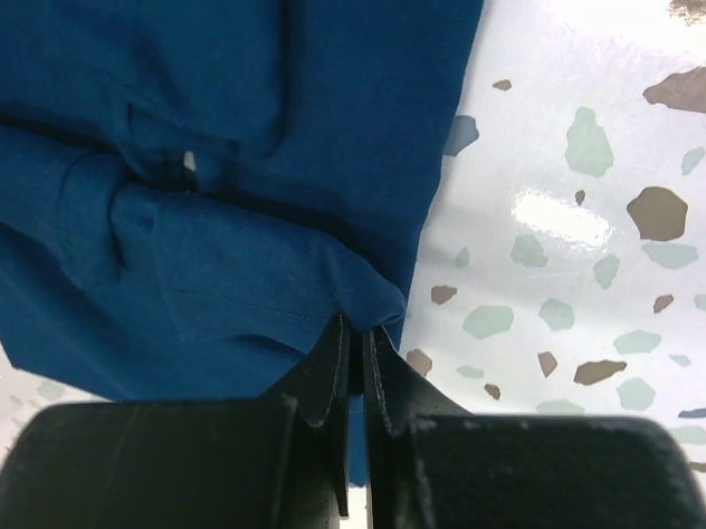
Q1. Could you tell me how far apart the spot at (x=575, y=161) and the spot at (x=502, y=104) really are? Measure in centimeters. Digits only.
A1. 3.0

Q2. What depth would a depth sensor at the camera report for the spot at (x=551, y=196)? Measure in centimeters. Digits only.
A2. 14.6

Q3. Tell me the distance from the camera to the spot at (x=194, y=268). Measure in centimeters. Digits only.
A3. 15.2

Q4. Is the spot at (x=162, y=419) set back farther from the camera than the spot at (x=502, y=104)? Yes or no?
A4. No

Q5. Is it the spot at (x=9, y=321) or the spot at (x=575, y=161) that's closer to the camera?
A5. spot at (x=575, y=161)

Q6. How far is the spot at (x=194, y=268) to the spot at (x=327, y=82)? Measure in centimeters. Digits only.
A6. 7.6

